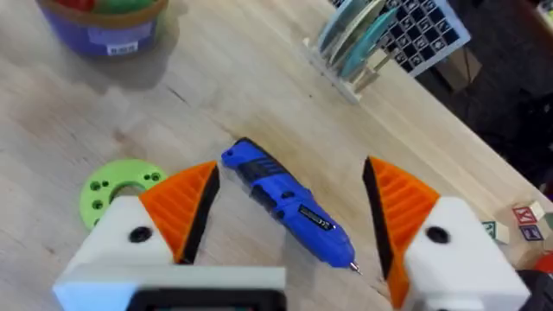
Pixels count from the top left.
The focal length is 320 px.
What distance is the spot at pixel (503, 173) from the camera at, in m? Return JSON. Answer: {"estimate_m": 0.593}
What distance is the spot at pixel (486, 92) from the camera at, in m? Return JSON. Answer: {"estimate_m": 2.153}
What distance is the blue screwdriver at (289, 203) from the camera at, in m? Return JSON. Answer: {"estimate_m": 0.369}
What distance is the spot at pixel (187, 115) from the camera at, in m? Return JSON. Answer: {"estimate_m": 0.398}
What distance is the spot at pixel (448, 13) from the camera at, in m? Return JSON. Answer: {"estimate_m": 1.244}
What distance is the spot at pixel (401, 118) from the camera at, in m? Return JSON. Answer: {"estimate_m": 0.536}
